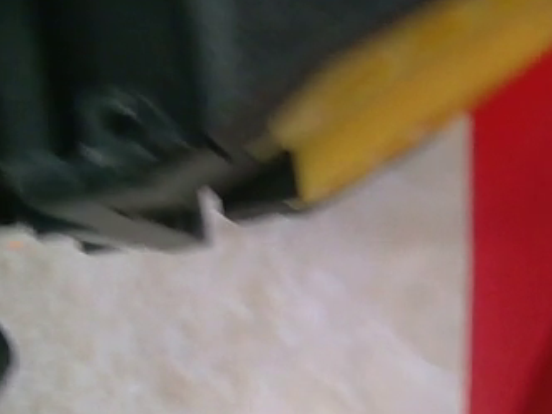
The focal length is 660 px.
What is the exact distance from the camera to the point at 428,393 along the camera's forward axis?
147mm

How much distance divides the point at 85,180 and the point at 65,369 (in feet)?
0.921

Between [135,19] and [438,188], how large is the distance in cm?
9.6

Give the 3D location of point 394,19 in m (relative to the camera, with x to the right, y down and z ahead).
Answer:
(0.011, -0.018, 0.063)

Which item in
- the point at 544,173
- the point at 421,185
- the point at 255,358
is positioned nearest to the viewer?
the point at 544,173

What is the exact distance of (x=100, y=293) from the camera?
29.2 cm

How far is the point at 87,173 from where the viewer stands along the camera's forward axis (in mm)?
67

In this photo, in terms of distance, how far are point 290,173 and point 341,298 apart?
0.057 metres

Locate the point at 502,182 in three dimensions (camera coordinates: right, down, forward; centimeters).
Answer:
(4.7, -0.5, 13.4)

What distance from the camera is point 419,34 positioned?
0.073 meters

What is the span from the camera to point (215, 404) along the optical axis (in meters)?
0.218

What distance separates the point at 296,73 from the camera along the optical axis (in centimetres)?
6.4

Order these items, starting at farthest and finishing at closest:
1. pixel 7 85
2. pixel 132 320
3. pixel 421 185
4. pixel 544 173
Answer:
pixel 132 320 > pixel 421 185 > pixel 544 173 > pixel 7 85

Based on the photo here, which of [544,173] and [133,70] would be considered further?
[544,173]

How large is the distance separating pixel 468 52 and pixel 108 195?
78 mm

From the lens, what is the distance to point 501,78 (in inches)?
4.90

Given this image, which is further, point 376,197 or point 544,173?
point 376,197

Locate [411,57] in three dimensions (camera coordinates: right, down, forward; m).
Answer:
(0.017, -0.018, 0.081)

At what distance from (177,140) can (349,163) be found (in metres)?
0.062

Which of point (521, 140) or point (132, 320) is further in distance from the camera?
point (132, 320)

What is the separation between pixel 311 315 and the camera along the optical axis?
0.181m

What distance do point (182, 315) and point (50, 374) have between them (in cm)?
13.7

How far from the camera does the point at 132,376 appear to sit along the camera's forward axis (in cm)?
26.8
